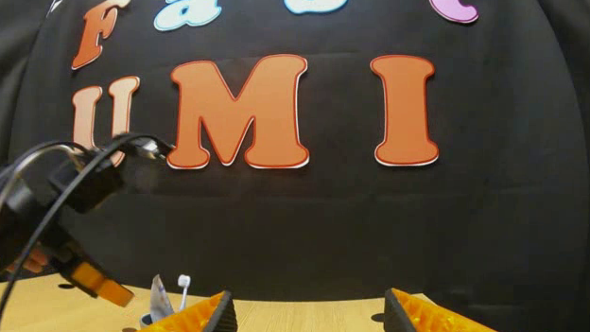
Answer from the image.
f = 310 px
The distance from the camera to point <390, 58> is 67.6 cm.
The Euclidean distance from point <390, 58> to point <321, 263> measures 59.0 cm.
Measured from the camera, point <166, 253> is 75.1 cm away.
The depth of point <321, 263> is 68.7 cm.
